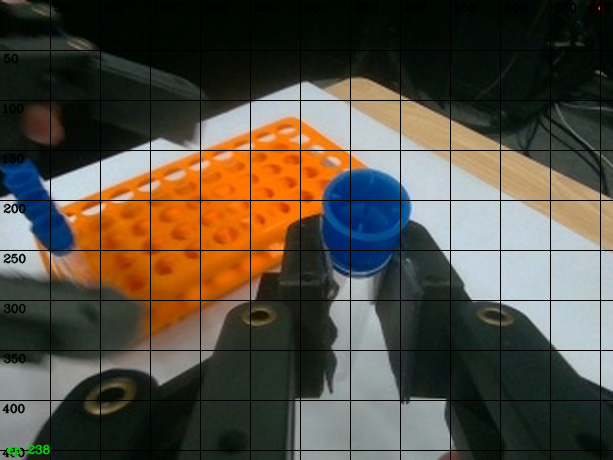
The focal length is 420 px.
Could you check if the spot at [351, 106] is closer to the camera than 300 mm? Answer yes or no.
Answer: no
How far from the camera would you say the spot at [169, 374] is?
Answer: About 274 mm.
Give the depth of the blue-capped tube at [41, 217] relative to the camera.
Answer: The depth is 212 mm.
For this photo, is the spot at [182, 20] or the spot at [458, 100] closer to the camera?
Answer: The spot at [182, 20] is nearer the lens.
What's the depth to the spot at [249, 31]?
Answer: The camera is 1202 mm from the spot at [249, 31].
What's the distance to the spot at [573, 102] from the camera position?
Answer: It's roughly 1713 mm from the lens.
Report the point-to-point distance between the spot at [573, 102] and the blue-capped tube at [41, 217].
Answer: Estimated: 2024 mm.
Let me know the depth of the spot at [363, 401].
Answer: I'd estimate 257 mm.
